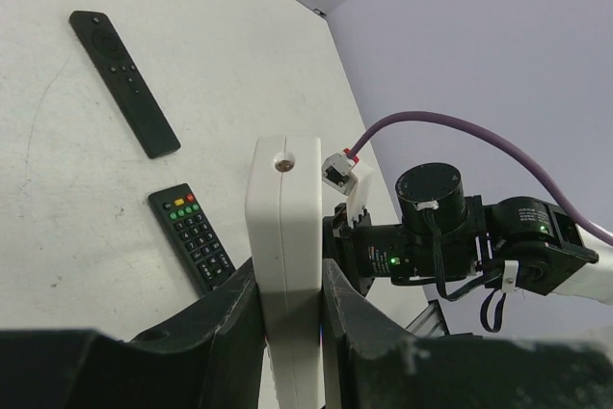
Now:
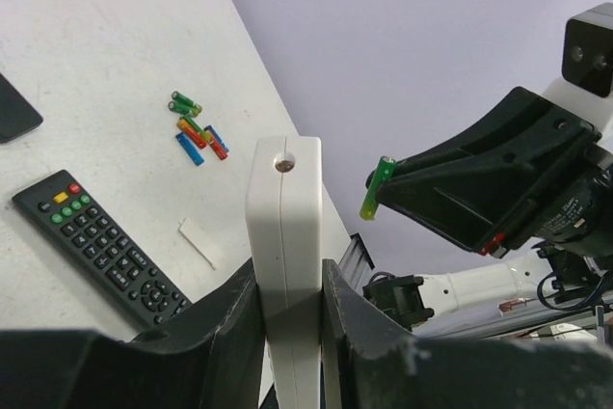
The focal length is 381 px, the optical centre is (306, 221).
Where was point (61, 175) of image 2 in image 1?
[183, 186]
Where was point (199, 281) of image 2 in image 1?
hidden
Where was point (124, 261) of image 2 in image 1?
[213, 260]
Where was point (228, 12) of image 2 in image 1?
[341, 84]
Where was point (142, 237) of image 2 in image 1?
[231, 247]
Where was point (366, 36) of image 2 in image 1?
[465, 111]
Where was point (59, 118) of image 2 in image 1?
[191, 147]
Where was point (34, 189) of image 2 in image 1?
[163, 192]
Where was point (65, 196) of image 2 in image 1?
[182, 201]
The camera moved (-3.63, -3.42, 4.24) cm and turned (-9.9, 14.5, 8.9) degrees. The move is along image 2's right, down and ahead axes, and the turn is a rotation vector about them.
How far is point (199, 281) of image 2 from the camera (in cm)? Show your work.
In image 1: hidden, so can't triangulate
Depth by eye ≈ 39.0 cm
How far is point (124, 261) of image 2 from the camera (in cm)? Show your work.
In image 1: (213, 260)
Lens distortion: small
Without the rotation = (213, 260) rotated by (9.9, -14.5, -8.9) degrees = (106, 218)
Parallax in y = 218 − 261 = -43 px
Pixels from centre = 218 − 221 = -3 px
Depth = (focal length × move down − pixels from centre × move ahead) / parallax = (381 × (-3.42) − (-3) × 4.24) / (-43) = (-1303.02 − (-12.72)) / (-43) = -1290.3 / (-43) = 30.0 cm
